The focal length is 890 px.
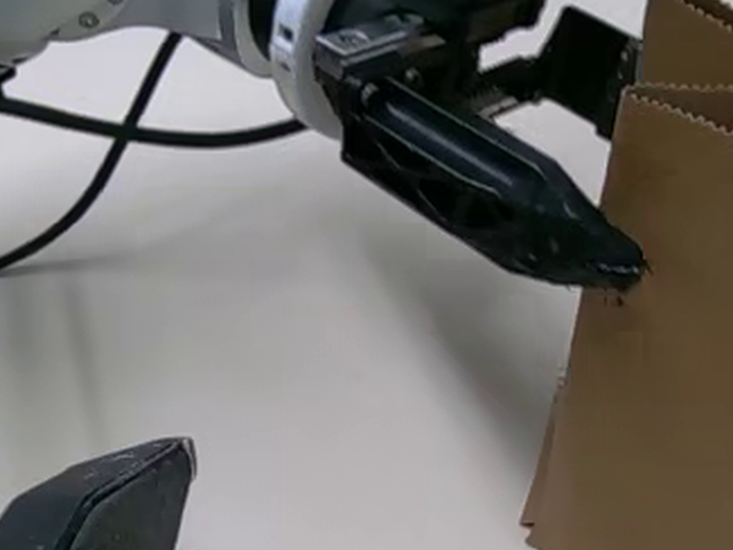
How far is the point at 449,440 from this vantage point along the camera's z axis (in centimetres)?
28.7

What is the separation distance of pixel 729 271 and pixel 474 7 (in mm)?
90

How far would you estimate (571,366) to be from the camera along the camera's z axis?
21.0 centimetres

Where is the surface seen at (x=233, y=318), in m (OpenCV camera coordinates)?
(-0.048, 0.016, 0.325)

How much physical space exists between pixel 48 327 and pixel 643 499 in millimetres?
218

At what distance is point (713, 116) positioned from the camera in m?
0.175

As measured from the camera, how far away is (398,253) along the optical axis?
0.340m

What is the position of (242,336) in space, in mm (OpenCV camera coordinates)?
(-44, 23, 320)

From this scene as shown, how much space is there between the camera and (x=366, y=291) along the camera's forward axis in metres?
0.329

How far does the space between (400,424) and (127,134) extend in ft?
0.458

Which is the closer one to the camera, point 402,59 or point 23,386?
point 402,59

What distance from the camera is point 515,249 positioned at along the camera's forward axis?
0.189 m

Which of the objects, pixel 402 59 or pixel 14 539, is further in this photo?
pixel 402 59

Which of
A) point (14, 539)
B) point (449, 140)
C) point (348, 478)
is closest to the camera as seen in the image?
point (14, 539)

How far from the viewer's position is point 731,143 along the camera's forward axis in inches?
6.37

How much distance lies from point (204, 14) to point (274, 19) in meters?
0.031

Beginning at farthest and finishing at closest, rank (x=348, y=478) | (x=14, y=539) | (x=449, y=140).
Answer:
(x=348, y=478)
(x=449, y=140)
(x=14, y=539)

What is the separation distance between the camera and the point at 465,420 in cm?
29.1

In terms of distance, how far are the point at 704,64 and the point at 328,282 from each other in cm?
16.6

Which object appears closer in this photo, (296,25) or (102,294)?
(296,25)

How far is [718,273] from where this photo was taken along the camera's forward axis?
17.5 centimetres

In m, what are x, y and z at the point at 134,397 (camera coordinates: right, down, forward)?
(-0.079, 0.042, 0.306)

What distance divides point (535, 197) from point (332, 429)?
136 millimetres
